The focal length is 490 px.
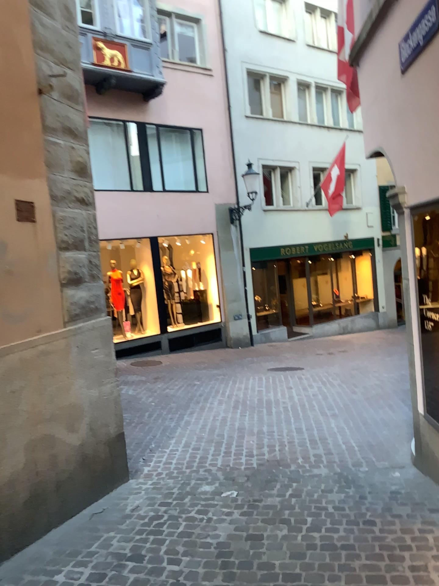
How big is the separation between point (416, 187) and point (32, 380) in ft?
9.55

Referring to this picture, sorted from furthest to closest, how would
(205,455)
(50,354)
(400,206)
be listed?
(205,455) > (400,206) > (50,354)

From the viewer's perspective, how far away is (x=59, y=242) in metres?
3.46

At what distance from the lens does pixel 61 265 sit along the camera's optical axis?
3.48 m

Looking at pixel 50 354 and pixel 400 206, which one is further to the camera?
pixel 400 206

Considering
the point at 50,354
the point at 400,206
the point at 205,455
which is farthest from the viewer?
the point at 205,455

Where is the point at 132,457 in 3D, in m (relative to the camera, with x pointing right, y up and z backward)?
(-0.80, -1.59, -4.53)

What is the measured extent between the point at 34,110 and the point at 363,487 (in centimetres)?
349

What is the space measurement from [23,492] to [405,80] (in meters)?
3.63

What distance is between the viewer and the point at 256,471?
3984mm

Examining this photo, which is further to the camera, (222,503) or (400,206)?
(400,206)

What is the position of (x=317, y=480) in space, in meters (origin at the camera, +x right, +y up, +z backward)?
(0.76, -1.48, -3.72)

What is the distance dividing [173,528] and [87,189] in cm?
253

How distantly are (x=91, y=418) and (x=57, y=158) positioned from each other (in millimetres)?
1950

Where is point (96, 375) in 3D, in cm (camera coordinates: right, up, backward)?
(-95, -69, -378)

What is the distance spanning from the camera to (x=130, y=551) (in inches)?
112

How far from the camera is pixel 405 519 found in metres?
2.96

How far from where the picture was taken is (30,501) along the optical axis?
2984mm

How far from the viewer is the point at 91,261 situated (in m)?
3.86

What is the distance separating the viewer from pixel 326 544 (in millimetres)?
2729

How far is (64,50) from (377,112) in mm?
2570

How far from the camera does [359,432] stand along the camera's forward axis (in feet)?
15.8
